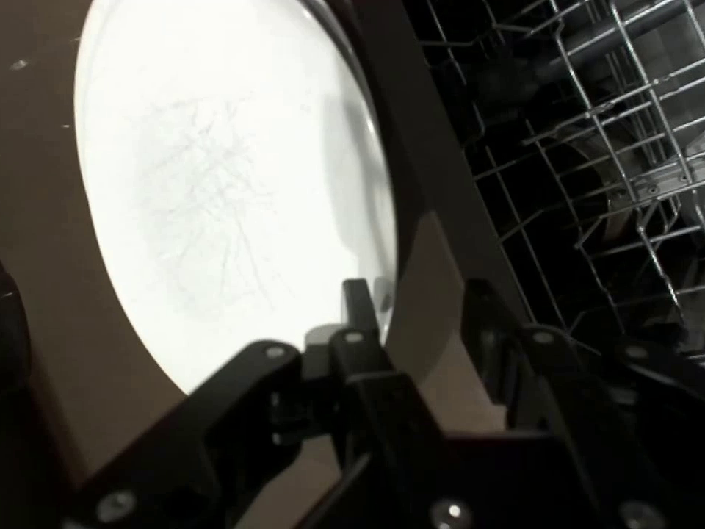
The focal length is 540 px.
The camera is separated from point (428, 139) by 8.6 in.
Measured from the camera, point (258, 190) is 8.8 in away.
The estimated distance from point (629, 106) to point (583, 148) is 1.8 in.
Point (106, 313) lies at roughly 16.2 in from the camera.
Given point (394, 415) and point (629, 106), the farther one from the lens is point (629, 106).
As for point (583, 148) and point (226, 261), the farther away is point (583, 148).
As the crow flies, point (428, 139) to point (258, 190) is 2.9 in.
